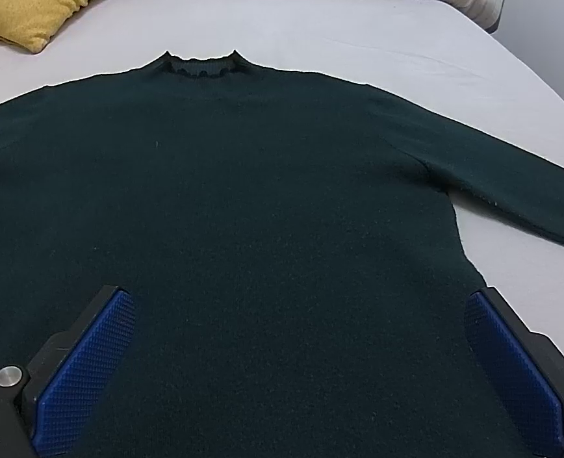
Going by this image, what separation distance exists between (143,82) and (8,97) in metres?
0.22

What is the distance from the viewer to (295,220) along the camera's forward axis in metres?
0.35

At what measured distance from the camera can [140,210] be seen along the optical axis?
0.35 metres

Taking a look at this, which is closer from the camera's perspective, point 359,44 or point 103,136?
point 103,136

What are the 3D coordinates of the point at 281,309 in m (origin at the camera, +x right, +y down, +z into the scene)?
(-0.001, 0.060, 0.291)

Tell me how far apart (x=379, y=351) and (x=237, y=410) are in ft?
0.35

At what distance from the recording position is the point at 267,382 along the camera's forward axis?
0.25 m

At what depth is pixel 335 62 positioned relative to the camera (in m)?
0.59

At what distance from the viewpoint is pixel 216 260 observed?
31.9cm

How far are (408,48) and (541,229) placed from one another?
442 millimetres

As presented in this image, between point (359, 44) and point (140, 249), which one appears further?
point (359, 44)

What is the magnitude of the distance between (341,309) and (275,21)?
0.61 metres

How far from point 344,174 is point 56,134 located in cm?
33.6

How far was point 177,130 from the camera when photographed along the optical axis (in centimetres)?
42.6

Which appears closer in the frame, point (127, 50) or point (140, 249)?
point (140, 249)

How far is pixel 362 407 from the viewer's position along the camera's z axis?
0.24m

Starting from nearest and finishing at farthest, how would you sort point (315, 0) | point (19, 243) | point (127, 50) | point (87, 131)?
point (19, 243)
point (87, 131)
point (127, 50)
point (315, 0)

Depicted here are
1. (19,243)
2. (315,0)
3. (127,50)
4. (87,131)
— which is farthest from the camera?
(315,0)

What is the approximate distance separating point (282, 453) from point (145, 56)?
0.58m

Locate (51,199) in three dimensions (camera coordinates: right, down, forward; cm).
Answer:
(-22.6, -2.2, 34.4)

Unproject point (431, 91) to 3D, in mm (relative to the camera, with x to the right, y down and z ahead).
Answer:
(227, -206, 550)

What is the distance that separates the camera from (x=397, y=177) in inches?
16.04

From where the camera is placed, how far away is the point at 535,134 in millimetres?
499
